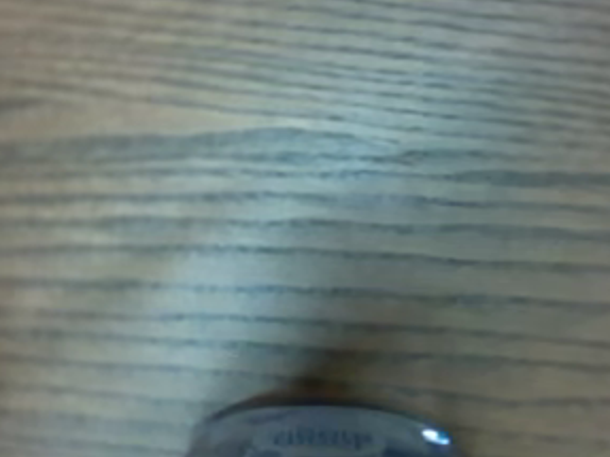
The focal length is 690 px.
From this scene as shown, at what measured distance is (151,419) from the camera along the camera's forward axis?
0.696ft

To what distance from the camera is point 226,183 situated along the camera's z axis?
0.212 metres

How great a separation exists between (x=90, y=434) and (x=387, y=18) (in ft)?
0.518

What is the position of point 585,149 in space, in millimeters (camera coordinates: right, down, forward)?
(82, -23, 207)

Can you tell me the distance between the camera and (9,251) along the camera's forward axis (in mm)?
216

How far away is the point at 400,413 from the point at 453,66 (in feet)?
0.345

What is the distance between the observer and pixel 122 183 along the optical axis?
21.4 cm

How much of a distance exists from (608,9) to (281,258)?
0.393 feet

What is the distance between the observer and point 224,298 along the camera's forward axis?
212 millimetres

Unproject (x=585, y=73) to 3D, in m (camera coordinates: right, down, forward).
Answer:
(0.082, -0.045, 0.207)

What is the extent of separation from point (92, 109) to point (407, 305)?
0.374ft

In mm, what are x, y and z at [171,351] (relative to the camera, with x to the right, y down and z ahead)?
(-42, 39, 212)

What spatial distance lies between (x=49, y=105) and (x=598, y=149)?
167 millimetres

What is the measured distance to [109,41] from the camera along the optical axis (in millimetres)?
215

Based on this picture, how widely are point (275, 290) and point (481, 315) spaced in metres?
0.063

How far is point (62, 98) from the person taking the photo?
21.6 cm

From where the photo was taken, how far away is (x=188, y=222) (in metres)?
0.213

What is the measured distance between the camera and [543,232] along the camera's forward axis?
0.207 m
